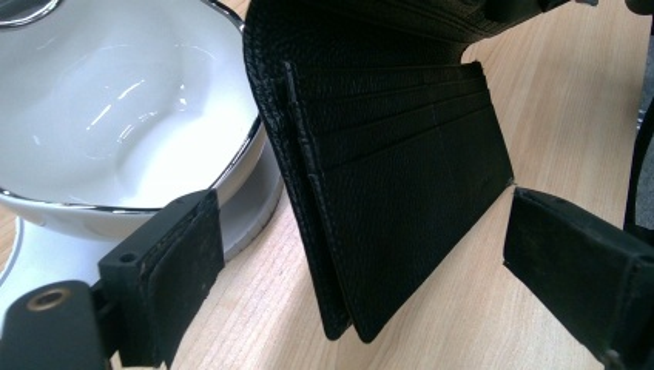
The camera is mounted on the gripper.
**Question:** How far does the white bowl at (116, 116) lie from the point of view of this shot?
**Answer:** It's roughly 0.213m from the lens.

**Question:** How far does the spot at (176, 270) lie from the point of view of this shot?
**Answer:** It's roughly 0.073m from the lens.

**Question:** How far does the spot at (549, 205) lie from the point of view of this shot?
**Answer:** It's roughly 0.081m from the lens.

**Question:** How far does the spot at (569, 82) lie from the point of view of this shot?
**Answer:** It's roughly 0.278m from the lens.

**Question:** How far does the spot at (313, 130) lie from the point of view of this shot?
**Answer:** It's roughly 0.109m from the lens.

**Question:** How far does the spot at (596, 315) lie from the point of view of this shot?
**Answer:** It's roughly 0.070m from the lens.

